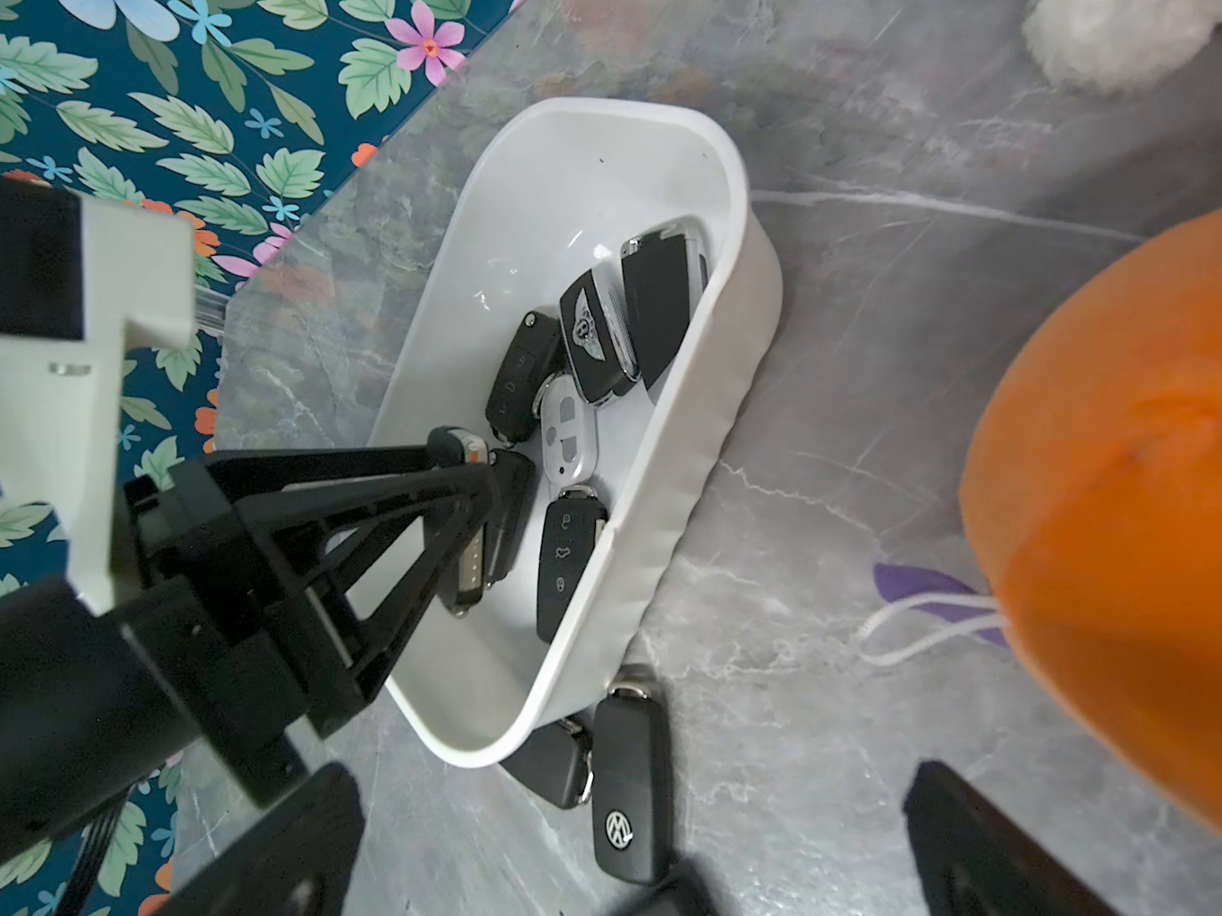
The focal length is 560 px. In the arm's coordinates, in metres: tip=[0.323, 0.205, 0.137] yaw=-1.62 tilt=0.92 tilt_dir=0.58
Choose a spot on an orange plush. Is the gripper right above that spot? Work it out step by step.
Orange plush: at (1179, 484)
Spot straight below the gripper: (847, 706)
Offset right in the image ≈ 0.079 m
Offset up in the image ≈ 0.046 m
Image right, in the arm's axes = (cos(yaw), sin(yaw)) = (cos(-1.62), sin(-1.62)) = (-0.049, -0.999)
Image up, in the arm's axes = (-sin(yaw), cos(yaw)) = (0.999, -0.049)
Move = offset right × image right + offset up × image up = 0.079 × (-0.049, -0.999) + 0.046 × (0.999, -0.049) = (0.042, -0.081) m
Goal = tip + move = (0.323, 0.205) + (0.042, -0.081) = (0.365, 0.124) m
Distance to move = √(0.042² + (-0.081)²) = 0.091 m
Lined up (within 0.02 m)? 0.091 ≥ 0.02, so no
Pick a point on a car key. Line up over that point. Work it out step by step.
Car key: at (628, 725)
Spot straight below the gripper: (847, 706)
Offset right in the image ≈ -0.084 m
Offset up in the image ≈ -0.012 m
Image right, in the arm's axes = (cos(yaw), sin(yaw)) = (cos(-1.62), sin(-1.62)) = (-0.049, -0.999)
Image up, in the arm's axes = (-sin(yaw), cos(yaw)) = (0.999, -0.049)
Move = offset right × image right + offset up × image up = -0.084 × (-0.049, -0.999) + (-0.012) × (0.999, -0.049) = (-0.008, 0.085) m
Goal = tip + move = (0.323, 0.205) + (-0.008, 0.085) = (0.315, 0.290) m
Distance to move = √((-0.008)² + 0.085²) = 0.085 m
Lined up to begin with (within 0.02 m)? 0.085 ≥ 0.02, so no
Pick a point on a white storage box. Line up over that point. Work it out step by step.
White storage box: at (588, 170)
Spot straight below the gripper: (847, 706)
Offset right in the image ≈ -0.087 m
Offset up in the image ≈ 0.218 m
Image right, in the arm's axes = (cos(yaw), sin(yaw)) = (cos(-1.62), sin(-1.62)) = (-0.049, -0.999)
Image up, in the arm's axes = (-sin(yaw), cos(yaw)) = (0.999, -0.049)
Move = offset right × image right + offset up × image up = -0.087 × (-0.049, -0.999) + 0.218 × (0.999, -0.049) = (0.222, 0.076) m
Goal = tip + move = (0.323, 0.205) + (0.222, 0.076) = (0.545, 0.281) m
Distance to move = √(0.222² + 0.076²) = 0.235 m
Lined up to begin with (within 0.02 m)? 0.235 ≥ 0.02, so no
